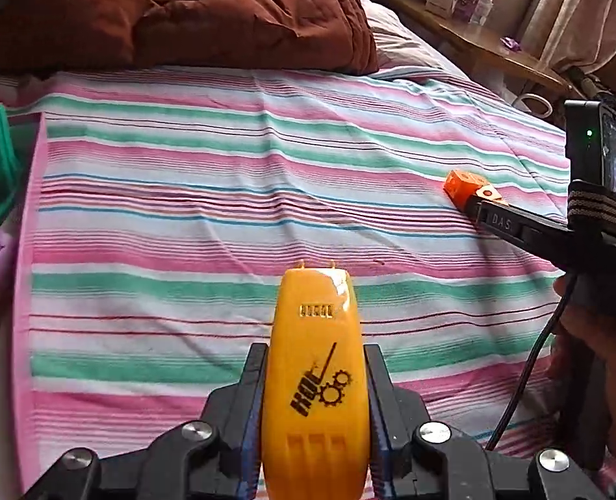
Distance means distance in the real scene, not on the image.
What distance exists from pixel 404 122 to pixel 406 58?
0.221 metres

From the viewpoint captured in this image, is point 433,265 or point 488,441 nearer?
point 488,441

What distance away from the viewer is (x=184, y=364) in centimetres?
16.6

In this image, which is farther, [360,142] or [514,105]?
[514,105]

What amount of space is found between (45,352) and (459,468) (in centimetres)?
16.6

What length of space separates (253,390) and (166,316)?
0.332ft

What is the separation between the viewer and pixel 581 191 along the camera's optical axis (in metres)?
0.180

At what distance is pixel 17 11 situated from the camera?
0.245 metres

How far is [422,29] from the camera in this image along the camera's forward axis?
0.950 m

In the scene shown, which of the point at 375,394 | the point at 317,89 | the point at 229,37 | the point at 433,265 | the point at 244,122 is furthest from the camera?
the point at 317,89

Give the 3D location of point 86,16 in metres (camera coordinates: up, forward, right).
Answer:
(0.216, 0.281, -0.206)

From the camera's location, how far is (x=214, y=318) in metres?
0.187

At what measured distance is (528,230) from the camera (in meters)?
0.206

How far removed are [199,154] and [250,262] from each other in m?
0.104

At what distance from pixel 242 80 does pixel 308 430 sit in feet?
1.197

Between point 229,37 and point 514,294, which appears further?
point 229,37

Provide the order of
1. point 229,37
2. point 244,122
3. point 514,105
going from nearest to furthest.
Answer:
1. point 244,122
2. point 229,37
3. point 514,105

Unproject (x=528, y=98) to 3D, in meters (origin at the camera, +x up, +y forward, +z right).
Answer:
(0.427, 0.941, 0.619)

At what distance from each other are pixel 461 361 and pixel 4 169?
0.286 meters

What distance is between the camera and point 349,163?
32.4 centimetres

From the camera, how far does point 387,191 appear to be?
312 millimetres

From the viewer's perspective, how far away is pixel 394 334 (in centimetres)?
21.3

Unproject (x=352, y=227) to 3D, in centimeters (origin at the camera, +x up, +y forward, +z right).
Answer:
(1.5, 26.4, 3.0)
